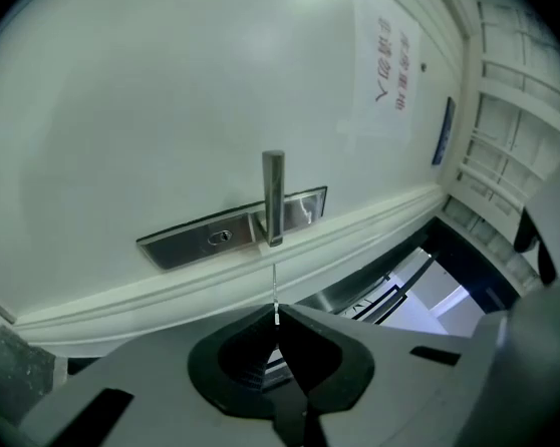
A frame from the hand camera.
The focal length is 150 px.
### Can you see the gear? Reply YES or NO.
NO

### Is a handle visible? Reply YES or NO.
YES

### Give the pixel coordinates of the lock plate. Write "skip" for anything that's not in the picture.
[236, 234]

